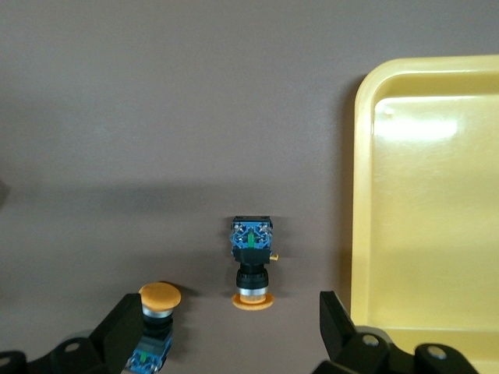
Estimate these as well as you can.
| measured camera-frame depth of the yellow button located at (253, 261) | 25.9 cm |
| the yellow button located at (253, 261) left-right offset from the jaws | 1.4 cm to the right |
